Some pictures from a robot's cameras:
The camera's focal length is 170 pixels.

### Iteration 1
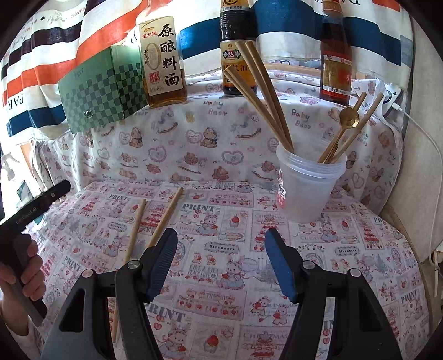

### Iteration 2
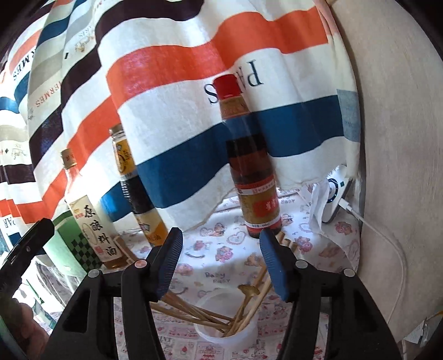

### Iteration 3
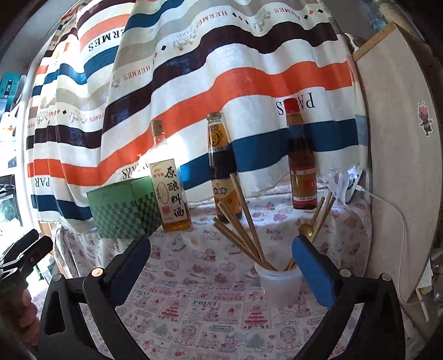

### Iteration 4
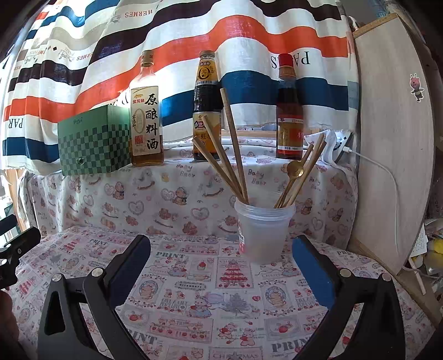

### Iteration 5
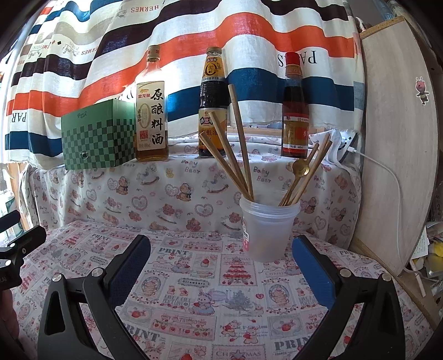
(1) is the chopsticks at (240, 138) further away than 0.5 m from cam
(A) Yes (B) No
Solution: B
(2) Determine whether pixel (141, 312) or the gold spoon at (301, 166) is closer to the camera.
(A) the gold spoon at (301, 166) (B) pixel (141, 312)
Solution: B
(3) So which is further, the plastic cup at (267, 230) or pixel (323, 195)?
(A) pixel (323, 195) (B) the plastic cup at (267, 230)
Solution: A
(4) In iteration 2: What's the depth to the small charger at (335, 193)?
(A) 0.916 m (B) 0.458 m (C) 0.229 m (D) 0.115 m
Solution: C
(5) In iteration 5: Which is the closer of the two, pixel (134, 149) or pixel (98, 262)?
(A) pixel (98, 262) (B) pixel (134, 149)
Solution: A
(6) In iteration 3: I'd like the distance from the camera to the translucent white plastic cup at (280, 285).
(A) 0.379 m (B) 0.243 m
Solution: B
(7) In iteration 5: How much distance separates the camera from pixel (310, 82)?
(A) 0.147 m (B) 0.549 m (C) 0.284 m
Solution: C
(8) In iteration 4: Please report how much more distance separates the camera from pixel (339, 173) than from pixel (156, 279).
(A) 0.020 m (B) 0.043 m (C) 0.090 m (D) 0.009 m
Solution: C
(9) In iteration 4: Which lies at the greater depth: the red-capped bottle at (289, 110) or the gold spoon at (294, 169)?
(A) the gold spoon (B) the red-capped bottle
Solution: B
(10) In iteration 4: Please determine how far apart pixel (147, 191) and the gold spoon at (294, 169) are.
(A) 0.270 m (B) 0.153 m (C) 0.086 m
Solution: A
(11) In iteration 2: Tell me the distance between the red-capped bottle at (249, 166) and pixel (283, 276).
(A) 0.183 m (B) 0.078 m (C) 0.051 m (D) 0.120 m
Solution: A
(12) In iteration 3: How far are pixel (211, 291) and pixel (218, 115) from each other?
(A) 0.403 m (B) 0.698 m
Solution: A
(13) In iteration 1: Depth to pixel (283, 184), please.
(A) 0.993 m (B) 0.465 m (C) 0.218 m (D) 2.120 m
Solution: C
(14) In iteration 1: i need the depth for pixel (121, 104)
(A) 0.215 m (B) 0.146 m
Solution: A
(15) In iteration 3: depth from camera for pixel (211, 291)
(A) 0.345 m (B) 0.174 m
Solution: A
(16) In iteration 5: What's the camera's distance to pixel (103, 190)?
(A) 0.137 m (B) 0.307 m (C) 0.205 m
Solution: B
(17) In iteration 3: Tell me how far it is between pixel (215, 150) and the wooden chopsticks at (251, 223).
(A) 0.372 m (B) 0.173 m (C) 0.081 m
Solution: B
